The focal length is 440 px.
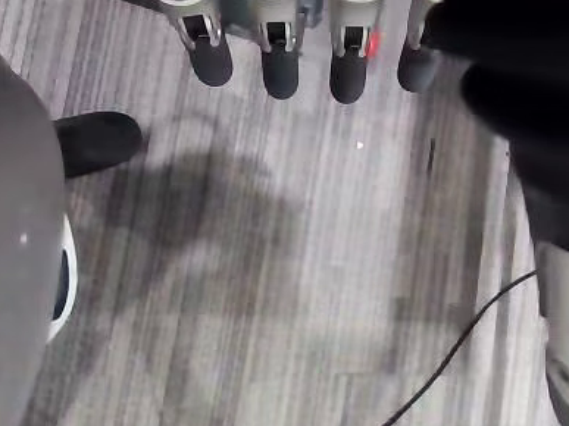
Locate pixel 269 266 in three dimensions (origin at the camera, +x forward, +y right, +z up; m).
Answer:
(0.492, -0.015, -0.059)

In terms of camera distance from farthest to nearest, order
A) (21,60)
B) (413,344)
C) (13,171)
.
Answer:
(413,344), (21,60), (13,171)

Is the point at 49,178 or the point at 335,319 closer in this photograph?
the point at 49,178

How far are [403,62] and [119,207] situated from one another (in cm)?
37.5

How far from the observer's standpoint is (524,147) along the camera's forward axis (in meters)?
0.073

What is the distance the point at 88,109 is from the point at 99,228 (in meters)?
0.114

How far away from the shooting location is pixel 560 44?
0.057 meters

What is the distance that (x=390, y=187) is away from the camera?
1.705ft

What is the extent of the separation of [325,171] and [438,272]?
19.3cm

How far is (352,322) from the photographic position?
517 mm

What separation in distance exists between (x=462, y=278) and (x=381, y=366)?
15.0cm

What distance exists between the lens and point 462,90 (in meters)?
0.082

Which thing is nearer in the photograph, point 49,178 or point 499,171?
point 49,178

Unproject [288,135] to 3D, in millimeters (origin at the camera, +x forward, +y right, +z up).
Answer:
(490, 6, 85)

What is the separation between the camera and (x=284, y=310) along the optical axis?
1.634 feet

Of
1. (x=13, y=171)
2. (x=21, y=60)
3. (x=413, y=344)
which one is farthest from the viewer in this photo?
(x=413, y=344)

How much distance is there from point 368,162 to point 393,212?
0.221ft

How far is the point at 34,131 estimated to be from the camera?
0.119 meters

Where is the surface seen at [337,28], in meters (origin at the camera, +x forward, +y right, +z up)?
(0.155, 0.019, 0.066)

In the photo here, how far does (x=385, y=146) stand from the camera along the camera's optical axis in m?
0.516

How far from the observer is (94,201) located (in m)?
0.450

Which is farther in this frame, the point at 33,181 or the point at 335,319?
the point at 335,319

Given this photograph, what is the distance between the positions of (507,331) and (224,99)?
46.8 centimetres
